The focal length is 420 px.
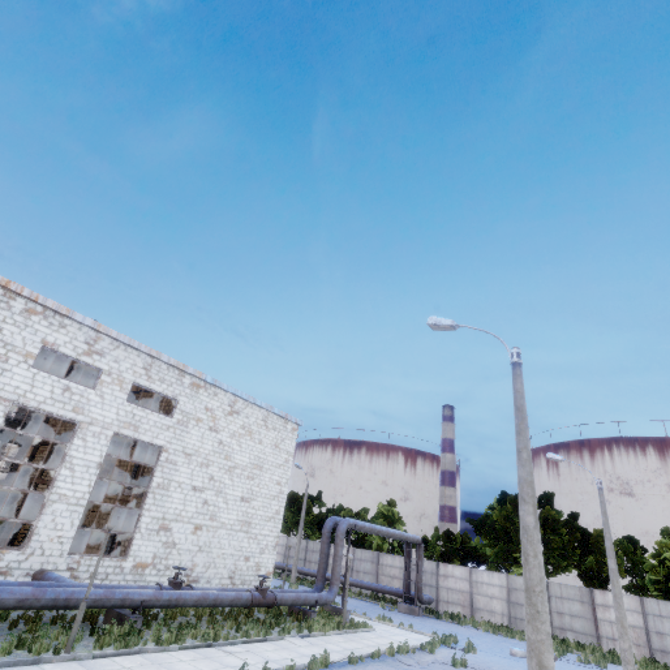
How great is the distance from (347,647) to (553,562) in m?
24.1

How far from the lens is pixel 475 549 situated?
41.4 m

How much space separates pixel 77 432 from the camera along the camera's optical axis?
18.5m

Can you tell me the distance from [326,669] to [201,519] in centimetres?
1081

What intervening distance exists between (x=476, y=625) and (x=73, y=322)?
110 feet

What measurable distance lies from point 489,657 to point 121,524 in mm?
20069

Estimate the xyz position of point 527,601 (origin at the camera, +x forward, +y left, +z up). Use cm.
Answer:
(876, -380, -529)

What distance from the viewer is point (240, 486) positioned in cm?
2585

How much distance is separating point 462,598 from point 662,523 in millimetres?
64754

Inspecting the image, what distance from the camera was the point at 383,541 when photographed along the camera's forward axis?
43.9 metres

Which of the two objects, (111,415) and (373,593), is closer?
(111,415)

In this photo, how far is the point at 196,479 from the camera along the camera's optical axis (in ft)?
76.5

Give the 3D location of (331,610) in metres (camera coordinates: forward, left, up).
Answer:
(25.73, 0.29, -16.31)

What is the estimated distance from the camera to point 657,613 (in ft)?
97.7

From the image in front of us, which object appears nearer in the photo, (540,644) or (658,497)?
(540,644)

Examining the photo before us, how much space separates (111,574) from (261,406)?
11830mm

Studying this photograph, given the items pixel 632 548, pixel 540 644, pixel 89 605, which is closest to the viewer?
pixel 540 644

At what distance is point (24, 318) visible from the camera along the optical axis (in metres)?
17.2

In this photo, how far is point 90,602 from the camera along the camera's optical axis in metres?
14.2

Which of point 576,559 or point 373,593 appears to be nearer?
point 576,559

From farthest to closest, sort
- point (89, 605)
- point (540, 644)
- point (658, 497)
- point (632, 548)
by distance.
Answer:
1. point (658, 497)
2. point (632, 548)
3. point (89, 605)
4. point (540, 644)

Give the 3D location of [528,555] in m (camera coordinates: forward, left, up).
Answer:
(9.04, -3.97, -4.55)

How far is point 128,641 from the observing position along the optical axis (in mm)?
13407
